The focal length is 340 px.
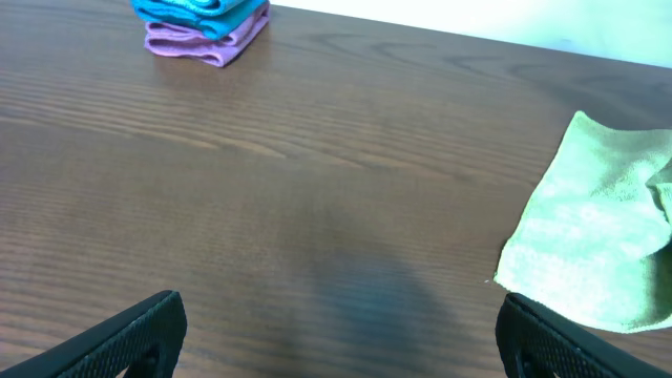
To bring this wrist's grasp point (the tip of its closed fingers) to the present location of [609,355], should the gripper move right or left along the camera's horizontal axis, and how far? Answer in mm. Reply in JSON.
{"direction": "right", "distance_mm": 50}

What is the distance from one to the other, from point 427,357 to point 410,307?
0.033 m

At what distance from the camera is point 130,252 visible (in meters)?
0.234

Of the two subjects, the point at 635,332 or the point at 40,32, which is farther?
the point at 40,32

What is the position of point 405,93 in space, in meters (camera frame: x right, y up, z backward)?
(0.084, 0.118, -0.420)

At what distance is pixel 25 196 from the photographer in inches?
9.92

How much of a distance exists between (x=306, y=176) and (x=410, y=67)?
0.848 ft

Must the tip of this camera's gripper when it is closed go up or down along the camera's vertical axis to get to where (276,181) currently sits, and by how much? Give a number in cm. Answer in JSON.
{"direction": "up", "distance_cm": 4.1}

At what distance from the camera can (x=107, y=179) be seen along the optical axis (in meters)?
0.273

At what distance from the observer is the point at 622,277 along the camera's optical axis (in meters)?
0.274

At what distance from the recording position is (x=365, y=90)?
0.412 metres

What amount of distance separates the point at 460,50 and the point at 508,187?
0.292 m

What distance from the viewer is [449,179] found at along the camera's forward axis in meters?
0.328

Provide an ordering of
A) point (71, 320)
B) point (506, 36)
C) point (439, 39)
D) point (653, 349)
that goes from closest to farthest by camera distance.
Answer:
point (71, 320) < point (653, 349) < point (439, 39) < point (506, 36)

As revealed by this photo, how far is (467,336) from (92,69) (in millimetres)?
443

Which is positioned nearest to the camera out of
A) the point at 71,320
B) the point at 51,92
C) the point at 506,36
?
the point at 71,320

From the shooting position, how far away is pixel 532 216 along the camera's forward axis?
30.6 cm

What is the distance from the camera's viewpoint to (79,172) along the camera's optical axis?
0.897ft

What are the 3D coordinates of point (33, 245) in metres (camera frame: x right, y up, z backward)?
(-0.206, -0.037, -0.228)

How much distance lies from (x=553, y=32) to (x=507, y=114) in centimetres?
28.3

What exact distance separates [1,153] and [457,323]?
0.379 meters

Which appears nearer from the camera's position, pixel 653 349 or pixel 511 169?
pixel 653 349

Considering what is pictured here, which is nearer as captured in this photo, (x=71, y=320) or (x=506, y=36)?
(x=71, y=320)

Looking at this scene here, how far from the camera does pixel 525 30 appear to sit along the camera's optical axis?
0.576 metres

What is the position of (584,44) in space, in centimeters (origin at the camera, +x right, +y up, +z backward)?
(43.0, 25.4, -58.9)

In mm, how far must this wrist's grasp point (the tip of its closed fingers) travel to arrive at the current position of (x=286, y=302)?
141

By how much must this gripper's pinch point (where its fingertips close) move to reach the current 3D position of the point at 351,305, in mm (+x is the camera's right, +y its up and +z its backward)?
(10, -44, -135)
